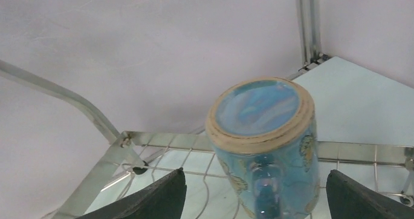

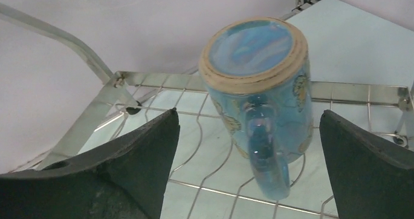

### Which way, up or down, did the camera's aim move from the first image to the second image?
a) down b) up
a

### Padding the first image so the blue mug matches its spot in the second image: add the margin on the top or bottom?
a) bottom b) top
a

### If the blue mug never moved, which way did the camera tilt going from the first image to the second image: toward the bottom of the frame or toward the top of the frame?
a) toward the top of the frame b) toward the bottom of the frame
b

